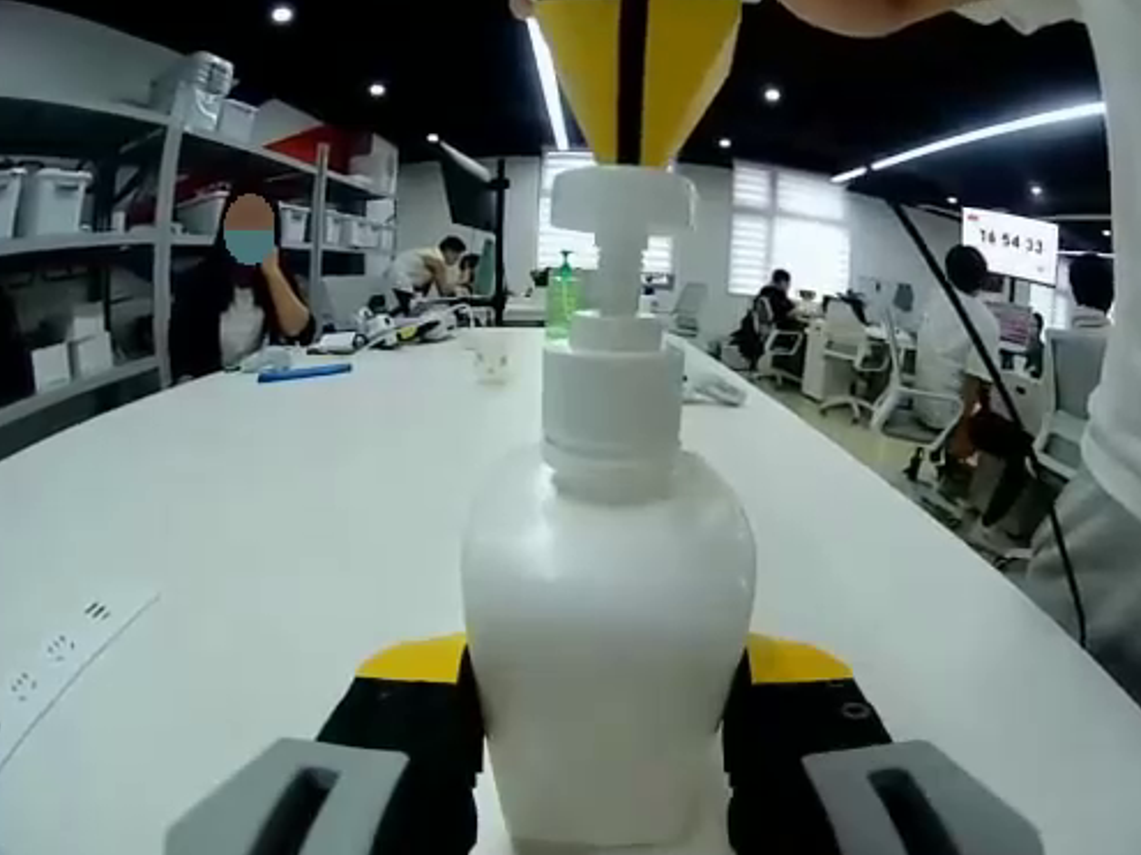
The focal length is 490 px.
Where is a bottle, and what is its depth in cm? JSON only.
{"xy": [607, 549], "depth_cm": 8.5}
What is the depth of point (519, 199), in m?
5.549
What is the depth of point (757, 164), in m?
5.496
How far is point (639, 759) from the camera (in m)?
0.094
